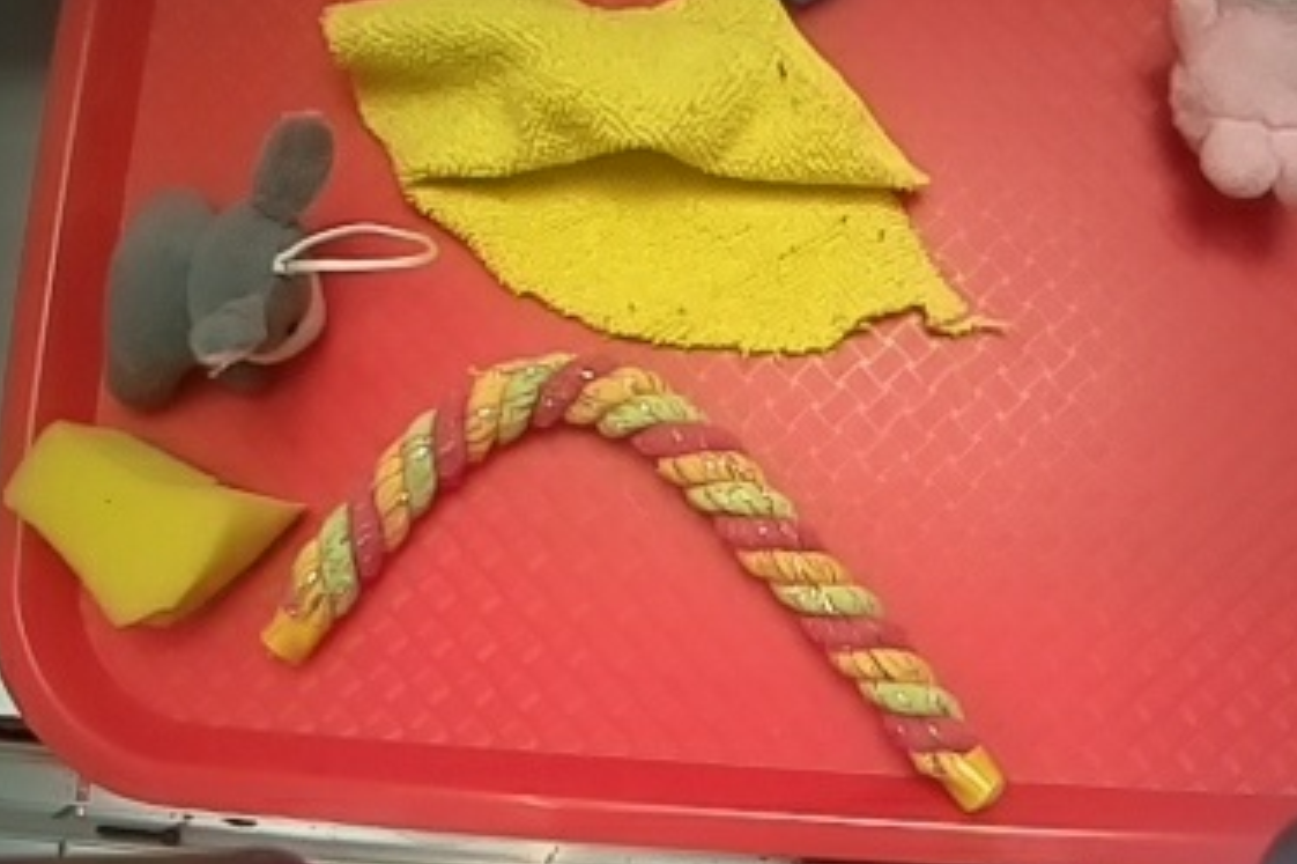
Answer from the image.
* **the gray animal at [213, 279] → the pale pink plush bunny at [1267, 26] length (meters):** 0.272
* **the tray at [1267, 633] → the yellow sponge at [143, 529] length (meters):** 0.285
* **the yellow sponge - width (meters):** 0.059
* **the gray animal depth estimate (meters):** 0.273
